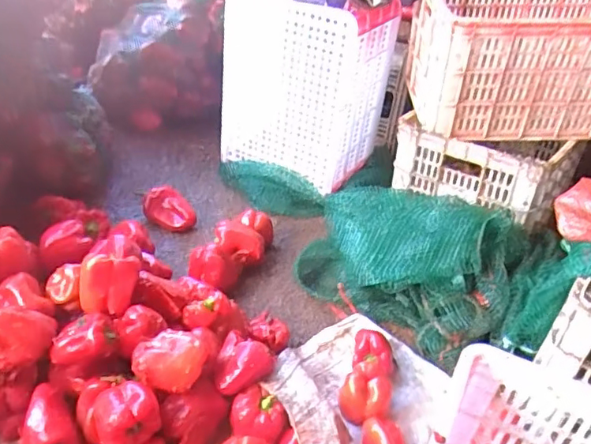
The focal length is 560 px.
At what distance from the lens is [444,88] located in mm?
1242

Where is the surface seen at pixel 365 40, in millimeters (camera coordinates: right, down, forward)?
(169, -436, 1357)

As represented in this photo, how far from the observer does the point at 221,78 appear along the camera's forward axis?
169.6cm

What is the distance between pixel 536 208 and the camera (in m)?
1.252

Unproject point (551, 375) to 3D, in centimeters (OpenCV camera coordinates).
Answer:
(32.1, 19.3, 70.8)

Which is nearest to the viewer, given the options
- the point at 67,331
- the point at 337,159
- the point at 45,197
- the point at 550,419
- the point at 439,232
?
the point at 550,419

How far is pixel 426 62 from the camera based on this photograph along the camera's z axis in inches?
52.62

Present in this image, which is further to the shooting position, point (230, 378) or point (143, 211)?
point (143, 211)

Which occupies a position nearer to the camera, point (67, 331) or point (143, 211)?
point (67, 331)

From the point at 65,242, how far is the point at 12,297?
15.7 cm

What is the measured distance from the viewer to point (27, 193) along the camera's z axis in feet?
4.111

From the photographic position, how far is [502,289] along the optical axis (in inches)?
43.79

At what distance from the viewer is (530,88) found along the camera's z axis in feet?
3.996

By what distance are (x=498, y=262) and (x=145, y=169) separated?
942mm

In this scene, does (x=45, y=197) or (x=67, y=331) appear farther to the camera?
(x=45, y=197)

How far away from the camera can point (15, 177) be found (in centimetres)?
121.5

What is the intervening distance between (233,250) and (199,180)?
362 mm

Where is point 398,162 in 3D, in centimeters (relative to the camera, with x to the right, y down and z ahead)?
(24.7, -14.3, 135.5)

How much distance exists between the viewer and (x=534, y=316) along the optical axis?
39.84 inches

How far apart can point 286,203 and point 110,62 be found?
731mm

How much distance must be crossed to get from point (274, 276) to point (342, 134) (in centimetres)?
42.4

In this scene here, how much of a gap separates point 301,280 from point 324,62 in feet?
1.701

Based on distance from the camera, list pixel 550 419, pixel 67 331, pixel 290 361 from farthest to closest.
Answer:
pixel 290 361
pixel 67 331
pixel 550 419
